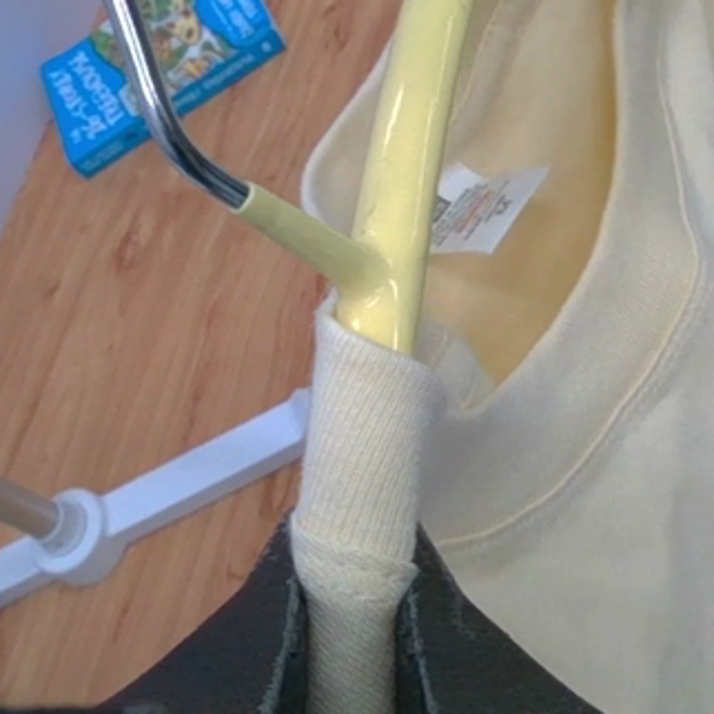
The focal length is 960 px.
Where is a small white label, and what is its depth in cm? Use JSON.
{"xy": [482, 202], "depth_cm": 17.8}
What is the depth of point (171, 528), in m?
0.60
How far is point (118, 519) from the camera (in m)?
0.59
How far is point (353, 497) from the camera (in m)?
0.11
